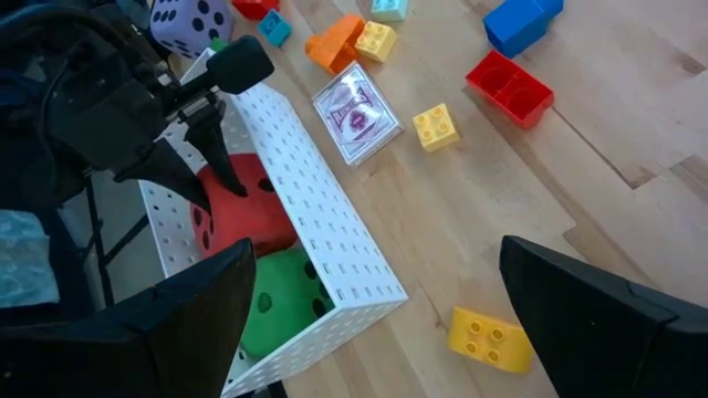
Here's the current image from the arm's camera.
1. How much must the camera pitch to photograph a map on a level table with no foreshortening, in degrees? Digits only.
31
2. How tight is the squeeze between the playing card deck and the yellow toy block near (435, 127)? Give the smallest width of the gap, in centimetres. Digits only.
1.6
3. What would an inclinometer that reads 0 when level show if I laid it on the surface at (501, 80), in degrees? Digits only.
10
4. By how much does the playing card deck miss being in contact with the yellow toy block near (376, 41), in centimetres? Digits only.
1.2
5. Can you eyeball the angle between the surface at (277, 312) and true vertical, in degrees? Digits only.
82
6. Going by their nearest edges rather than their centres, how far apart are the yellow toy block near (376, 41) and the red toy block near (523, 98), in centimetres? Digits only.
11.1
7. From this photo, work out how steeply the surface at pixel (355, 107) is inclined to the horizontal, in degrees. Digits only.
0
